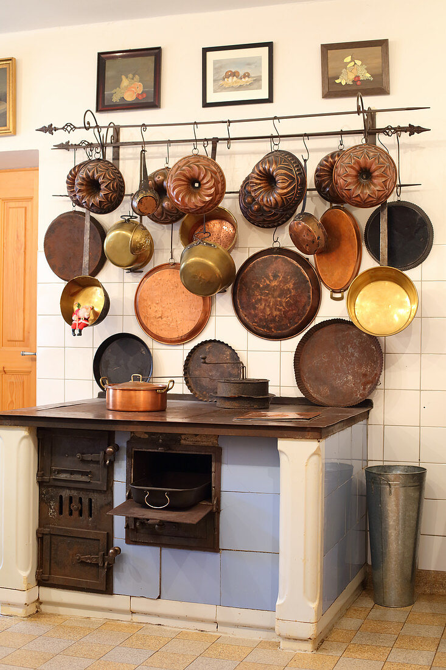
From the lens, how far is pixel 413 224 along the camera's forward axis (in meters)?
3.07

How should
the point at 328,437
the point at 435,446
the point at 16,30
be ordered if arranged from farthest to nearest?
the point at 16,30 → the point at 435,446 → the point at 328,437

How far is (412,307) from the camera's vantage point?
2.96 metres

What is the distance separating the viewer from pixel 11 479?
8.86 feet

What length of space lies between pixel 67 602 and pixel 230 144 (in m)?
2.13

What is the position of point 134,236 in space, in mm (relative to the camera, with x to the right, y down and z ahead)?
(-407, -453, 3203)

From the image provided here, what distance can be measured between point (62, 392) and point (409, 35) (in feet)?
7.74

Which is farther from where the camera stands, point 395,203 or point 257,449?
point 395,203

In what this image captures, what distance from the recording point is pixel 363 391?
3.09m

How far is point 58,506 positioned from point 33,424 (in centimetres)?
34

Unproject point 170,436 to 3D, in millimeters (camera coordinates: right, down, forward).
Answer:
(-195, 377, 2604)

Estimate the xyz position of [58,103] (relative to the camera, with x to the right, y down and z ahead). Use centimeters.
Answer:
(-84, -118, 357)

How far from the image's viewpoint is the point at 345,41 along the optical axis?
3.19 metres

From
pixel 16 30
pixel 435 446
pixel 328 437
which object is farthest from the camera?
pixel 16 30

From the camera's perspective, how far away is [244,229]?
3.29 metres

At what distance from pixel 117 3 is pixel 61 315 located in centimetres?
151

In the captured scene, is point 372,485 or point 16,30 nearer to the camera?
point 372,485

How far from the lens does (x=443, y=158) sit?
10.1ft

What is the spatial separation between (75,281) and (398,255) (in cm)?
154

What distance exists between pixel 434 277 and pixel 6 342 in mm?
2265

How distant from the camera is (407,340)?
310 cm

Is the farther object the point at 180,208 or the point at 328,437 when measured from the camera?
the point at 180,208

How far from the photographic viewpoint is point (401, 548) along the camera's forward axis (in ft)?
9.23
